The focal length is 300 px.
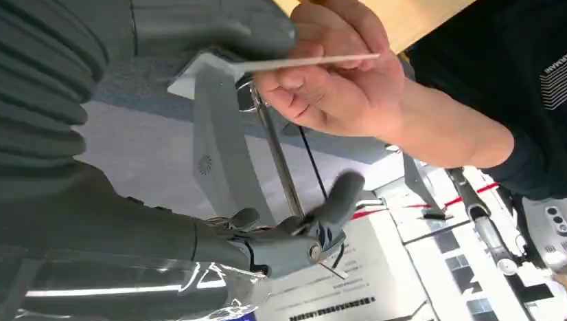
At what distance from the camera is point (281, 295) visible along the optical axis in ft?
18.864

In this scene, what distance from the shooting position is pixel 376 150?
3.603 metres

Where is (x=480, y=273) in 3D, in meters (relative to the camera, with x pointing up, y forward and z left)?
(-1.758, 4.580, -3.077)

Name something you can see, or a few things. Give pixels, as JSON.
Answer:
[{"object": "card", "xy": [304, 61]}]

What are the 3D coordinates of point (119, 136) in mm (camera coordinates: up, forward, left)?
(143, 1765, 978)

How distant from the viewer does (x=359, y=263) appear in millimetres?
4895

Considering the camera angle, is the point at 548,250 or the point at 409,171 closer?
the point at 548,250

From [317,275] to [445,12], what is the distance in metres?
5.351

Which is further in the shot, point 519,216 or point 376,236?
point 376,236

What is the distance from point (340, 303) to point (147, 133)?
4482mm

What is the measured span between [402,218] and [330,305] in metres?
2.012

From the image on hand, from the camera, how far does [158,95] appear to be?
157.4 cm

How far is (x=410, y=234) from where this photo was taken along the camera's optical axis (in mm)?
5300

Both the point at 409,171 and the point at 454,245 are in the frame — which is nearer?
the point at 409,171

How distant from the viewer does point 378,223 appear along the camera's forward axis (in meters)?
5.077

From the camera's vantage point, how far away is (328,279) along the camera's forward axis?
17.000ft

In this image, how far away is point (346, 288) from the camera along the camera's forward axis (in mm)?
4970

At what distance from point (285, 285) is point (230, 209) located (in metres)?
5.027
